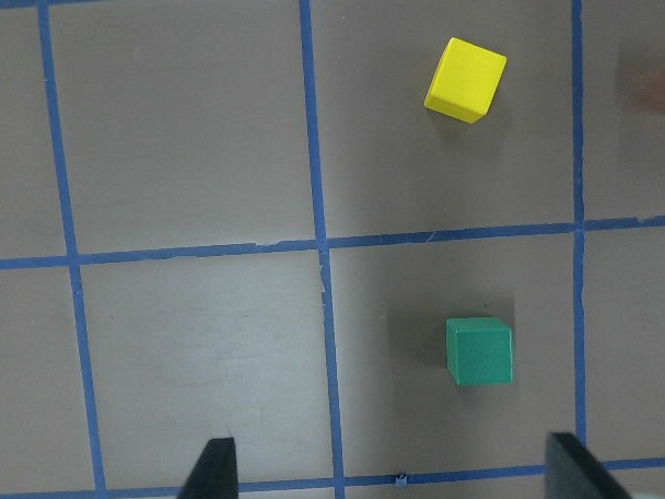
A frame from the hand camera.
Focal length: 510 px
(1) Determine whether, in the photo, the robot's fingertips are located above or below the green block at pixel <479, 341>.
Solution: The robot's fingertips appear below the green block at pixel <479, 341> in the photo.
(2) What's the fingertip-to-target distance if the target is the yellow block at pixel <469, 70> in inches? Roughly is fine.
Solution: From the end effector fingertips to the yellow block at pixel <469, 70> it is 14 inches.
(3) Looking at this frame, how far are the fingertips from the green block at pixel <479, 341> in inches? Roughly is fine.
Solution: From the end effector fingertips to the green block at pixel <479, 341> it is 12 inches.
